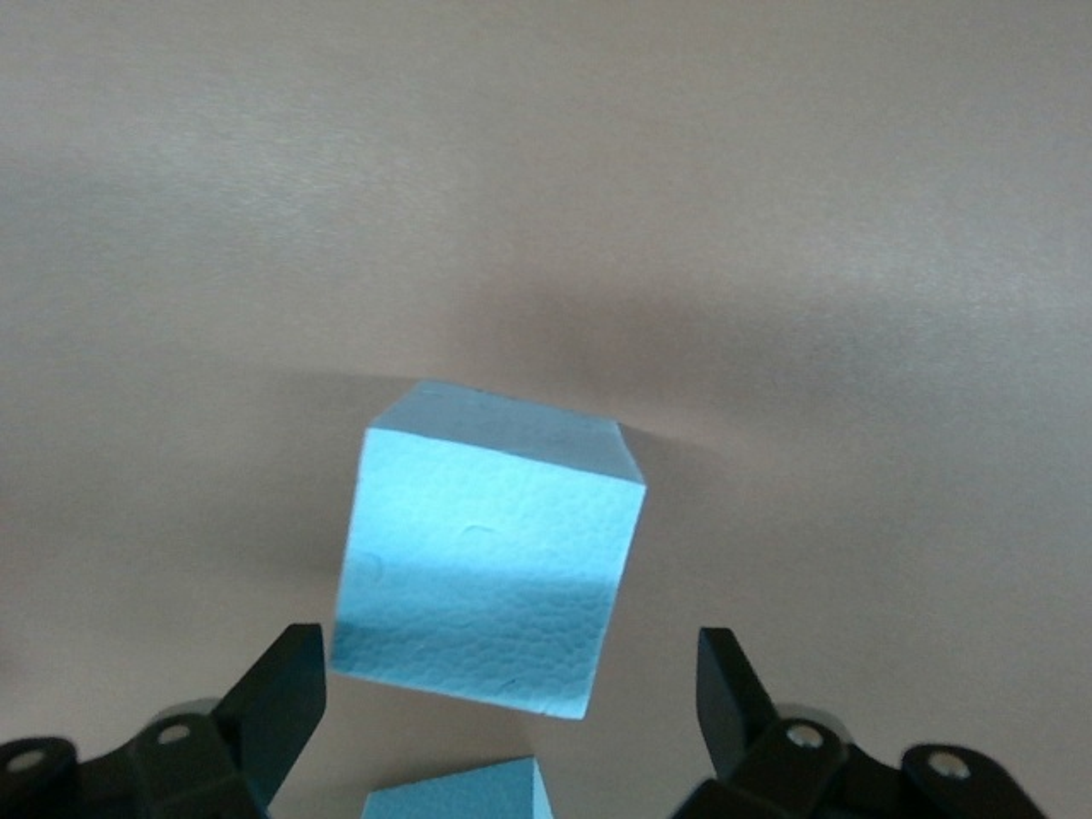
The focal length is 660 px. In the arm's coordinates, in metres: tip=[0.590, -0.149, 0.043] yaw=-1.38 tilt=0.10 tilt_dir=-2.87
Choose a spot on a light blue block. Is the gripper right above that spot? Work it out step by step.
Light blue block: at (499, 504)
Spot straight below the gripper: (510, 666)
Gap right in the picture: about 0.000 m
Gap up in the picture: about 0.047 m
Picture right, in the arm's axes = (cos(yaw), sin(yaw)) = (cos(-1.38), sin(-1.38)) = (0.190, -0.982)
Picture up, in the arm's axes = (-sin(yaw), cos(yaw)) = (0.982, 0.190)
Move = gap right * picture right + gap up * picture up = 0.000 * (0.190, -0.982) + 0.047 * (0.982, 0.190) = (0.046, 0.009) m
Target = tip + move = (0.590, -0.149) + (0.046, 0.009) = (0.636, -0.140) m
Distance to move = sqrt(0.046^2 + 0.009^2) = 0.047 m
Lined up (within 0.02 m)? 0.047 >= 0.02, so no
